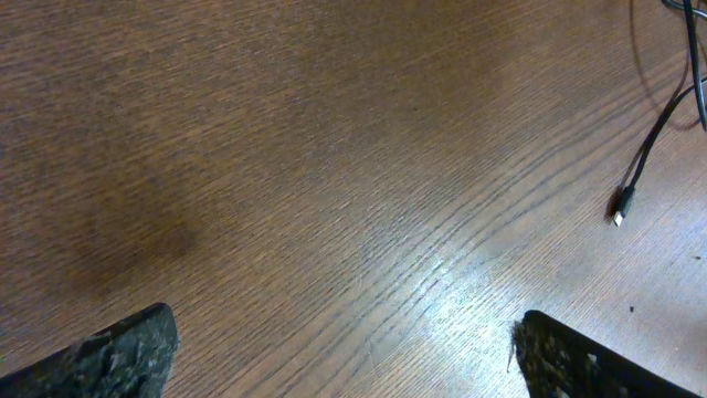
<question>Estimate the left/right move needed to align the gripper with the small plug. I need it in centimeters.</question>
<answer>18.4 to the right</answer>
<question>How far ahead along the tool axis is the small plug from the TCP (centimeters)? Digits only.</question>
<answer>14.7</answer>
